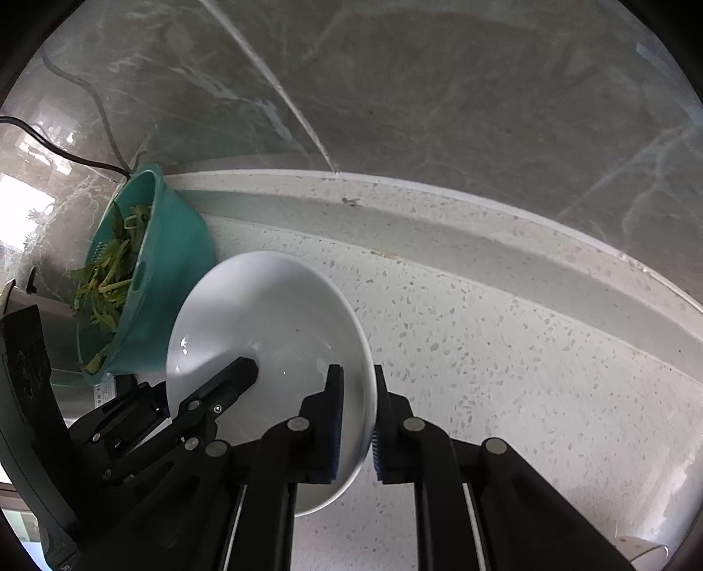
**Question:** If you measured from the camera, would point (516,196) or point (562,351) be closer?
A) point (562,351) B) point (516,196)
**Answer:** B

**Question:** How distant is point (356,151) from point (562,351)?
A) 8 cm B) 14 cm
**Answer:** B

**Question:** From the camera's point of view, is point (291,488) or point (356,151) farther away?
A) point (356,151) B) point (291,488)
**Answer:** A

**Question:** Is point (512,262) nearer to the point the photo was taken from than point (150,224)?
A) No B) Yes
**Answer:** B

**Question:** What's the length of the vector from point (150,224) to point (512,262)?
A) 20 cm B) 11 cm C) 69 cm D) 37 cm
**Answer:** A

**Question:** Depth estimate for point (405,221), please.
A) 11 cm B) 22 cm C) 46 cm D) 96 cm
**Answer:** A

